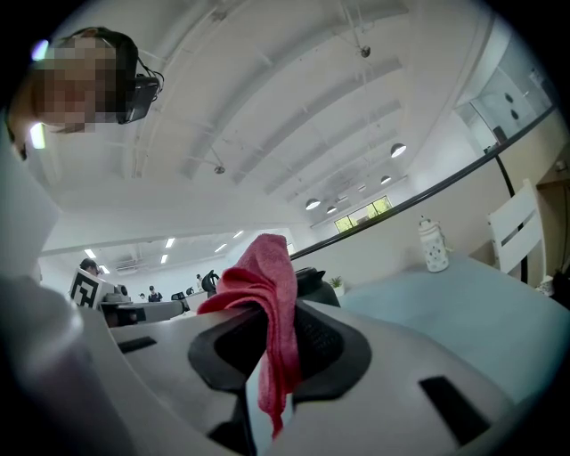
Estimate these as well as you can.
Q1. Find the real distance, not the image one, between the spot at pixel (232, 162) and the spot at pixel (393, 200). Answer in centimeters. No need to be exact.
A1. ~644 centimeters.

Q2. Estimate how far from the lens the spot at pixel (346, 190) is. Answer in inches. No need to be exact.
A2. ~223 inches.

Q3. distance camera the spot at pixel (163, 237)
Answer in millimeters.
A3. ~2006 millimeters.

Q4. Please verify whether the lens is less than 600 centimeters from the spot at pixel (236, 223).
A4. Yes.

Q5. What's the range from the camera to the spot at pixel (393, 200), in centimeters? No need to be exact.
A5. ~492 centimeters.

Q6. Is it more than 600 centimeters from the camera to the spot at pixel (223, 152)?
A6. No.

